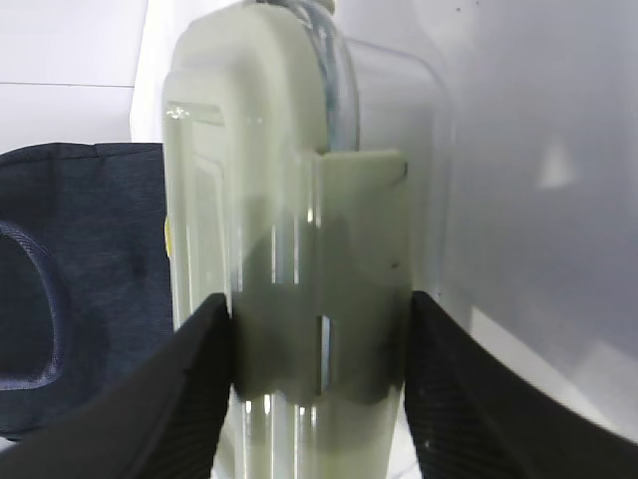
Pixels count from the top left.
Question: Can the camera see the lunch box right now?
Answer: yes

